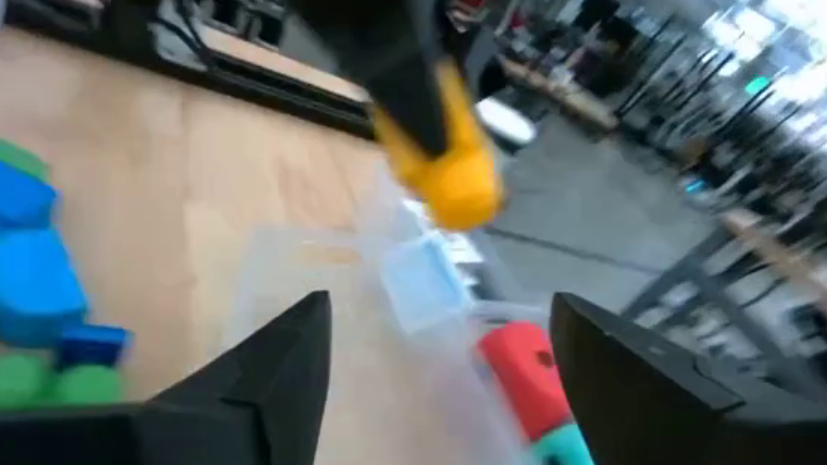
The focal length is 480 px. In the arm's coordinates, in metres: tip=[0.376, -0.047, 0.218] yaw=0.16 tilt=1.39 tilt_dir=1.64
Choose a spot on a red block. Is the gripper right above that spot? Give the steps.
Red block: pixel (515, 349)
Going straight down, the gripper lands: below the picture
Offset right in the picture: about 0.155 m
Offset up in the picture: about 0.183 m
Picture right, in the arm's axes = (cos(yaw), sin(yaw)) = (cos(0.16), sin(0.16)) = (0.987, 0.159)
Picture up, in the arm's axes = (-sin(yaw), cos(yaw)) = (-0.159, 0.987)
Move = offset right * picture right + offset up * picture up = 0.155 * (0.987, 0.159) + 0.183 * (-0.159, 0.987) = (0.124, 0.205) m
New position = tip + move = (0.376, -0.047) + (0.124, 0.205) = (0.500, 0.158) m
Length of the move = sqrt(0.124^2 + 0.205^2) = 0.240 m
Lined up (within 0.02 m)? 0.240 >= 0.02, so no
